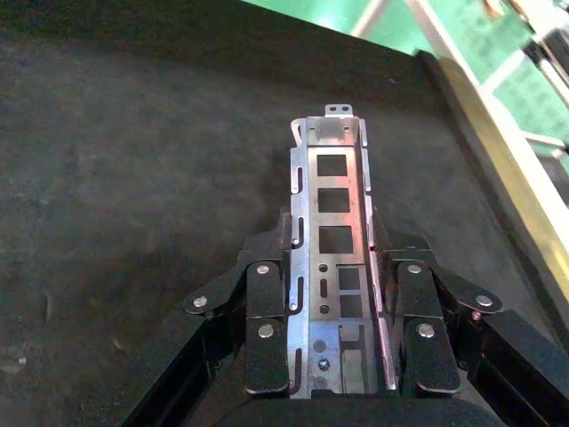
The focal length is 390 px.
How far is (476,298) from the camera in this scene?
104 millimetres

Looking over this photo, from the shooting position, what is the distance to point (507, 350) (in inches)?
3.46

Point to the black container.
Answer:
(92,178)

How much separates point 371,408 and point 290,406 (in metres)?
0.01

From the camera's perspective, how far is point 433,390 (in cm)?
7.8

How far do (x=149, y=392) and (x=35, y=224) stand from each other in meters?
0.12

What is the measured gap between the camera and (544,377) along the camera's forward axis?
0.256 feet

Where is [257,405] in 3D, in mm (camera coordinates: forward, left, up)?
(72, 5, -36)

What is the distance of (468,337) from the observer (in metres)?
0.10

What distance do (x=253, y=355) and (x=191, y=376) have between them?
0.02 m

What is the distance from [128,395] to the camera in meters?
0.08

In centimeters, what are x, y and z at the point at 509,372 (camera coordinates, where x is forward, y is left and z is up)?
(8.9, -5.4, -3.8)

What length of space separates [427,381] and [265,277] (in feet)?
0.18

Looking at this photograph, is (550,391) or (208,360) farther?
(208,360)

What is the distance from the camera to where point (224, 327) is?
0.11 meters

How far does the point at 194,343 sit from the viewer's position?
0.10 metres
